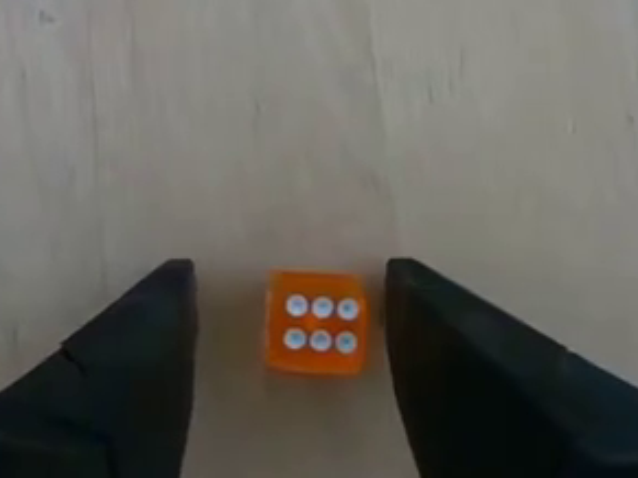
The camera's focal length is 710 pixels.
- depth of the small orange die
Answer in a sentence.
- The camera is 10.7 cm from the small orange die.
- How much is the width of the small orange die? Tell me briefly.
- About 1.5 cm.
